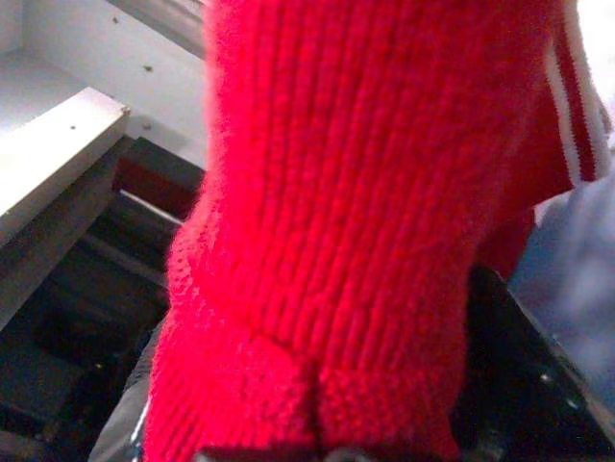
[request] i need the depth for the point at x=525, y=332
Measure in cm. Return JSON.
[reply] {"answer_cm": 6.3}
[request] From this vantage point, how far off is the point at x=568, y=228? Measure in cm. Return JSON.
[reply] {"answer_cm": 20.5}
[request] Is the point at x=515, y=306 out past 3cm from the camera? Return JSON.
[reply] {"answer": true}
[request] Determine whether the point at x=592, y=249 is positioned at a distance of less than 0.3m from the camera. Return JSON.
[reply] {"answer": true}
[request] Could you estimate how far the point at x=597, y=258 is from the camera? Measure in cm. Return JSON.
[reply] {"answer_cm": 18.3}
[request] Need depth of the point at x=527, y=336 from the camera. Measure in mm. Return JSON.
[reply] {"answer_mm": 62}
